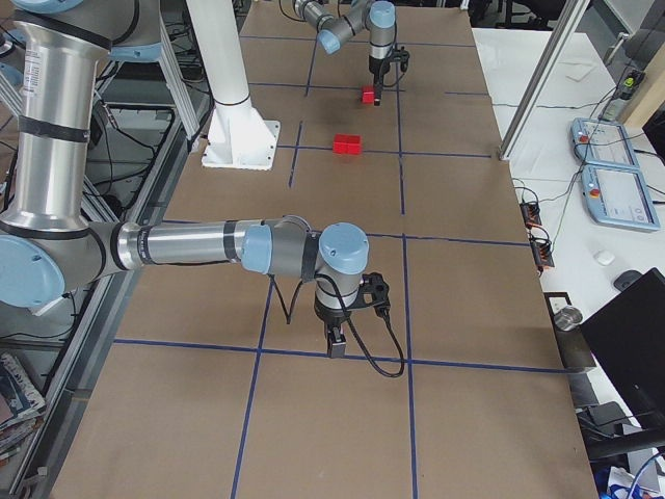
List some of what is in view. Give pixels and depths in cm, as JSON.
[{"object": "black monitor", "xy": [628, 334], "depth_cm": 85.5}, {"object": "aluminium profile post", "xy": [574, 16], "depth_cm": 101.5}, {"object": "metal cup", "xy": [566, 318], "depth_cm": 108.7}]
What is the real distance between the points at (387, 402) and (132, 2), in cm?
95.6
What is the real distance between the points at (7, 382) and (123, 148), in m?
1.566
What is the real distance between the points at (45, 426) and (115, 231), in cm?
142.7
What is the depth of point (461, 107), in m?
1.630
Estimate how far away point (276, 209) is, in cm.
130.4
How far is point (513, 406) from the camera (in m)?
0.940
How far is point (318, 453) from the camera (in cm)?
88.4
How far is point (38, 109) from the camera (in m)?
0.543
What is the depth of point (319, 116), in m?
1.587
